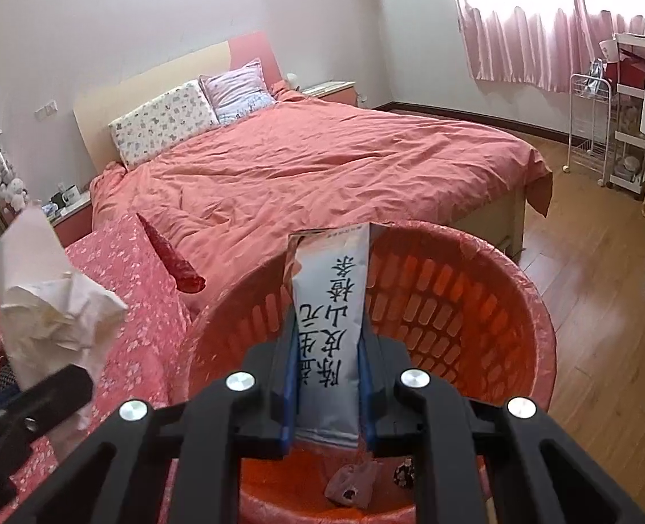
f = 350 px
Next, the distance between point x=130, y=110 and point x=521, y=328. [cm] Answer in a sentence. -> A straight line from point x=130, y=110 to point x=521, y=328 would be 242.0cm long.
what depth is point x=521, y=328 at
[cm] Answer in a sentence. -> The depth at point x=521, y=328 is 21.8cm.
For the log: distance between point x=486, y=311 and point x=474, y=241 (cm)? Answer in a sentence. -> The distance of point x=486, y=311 from point x=474, y=241 is about 6.3cm.
Of point x=486, y=311 and point x=361, y=382, is the latter farther from the camera? Write 1 for yes and 0 for no. -> 0
What's the distance from my viewpoint to point x=32, y=135 (cm)? Answer in a sentence. -> Point x=32, y=135 lies at roughly 167.2cm from the camera.
depth from camera for point x=474, y=241
[cm] Answer in a sentence. -> In this image, the depth of point x=474, y=241 is roughly 27.4cm.
I'd like the distance from the camera to point x=406, y=133. [cm] Answer in a sentence. -> Along the camera's viewing axis, point x=406, y=133 is 116.6cm out.
distance from camera to point x=130, y=110 (cm)? Answer in a sentence. -> The camera sees point x=130, y=110 at a depth of 190.5cm.
